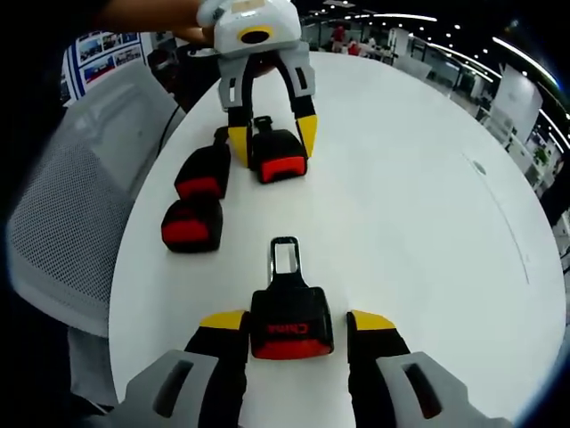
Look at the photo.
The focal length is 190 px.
**distance camera the point at column 160, row 256
No need to be exact. Answer in a sentence.**
Along the camera's viewing axis, the point at column 160, row 256 is 15 centimetres out.

**distance camera the point at column 387, row 264
No need to be exact. Answer in a sentence.**
Along the camera's viewing axis, the point at column 387, row 264 is 15 centimetres out.

**distance camera the point at column 330, row 258
No need to be exact. Answer in a sentence.**
Along the camera's viewing axis, the point at column 330, row 258 is 15 centimetres out.

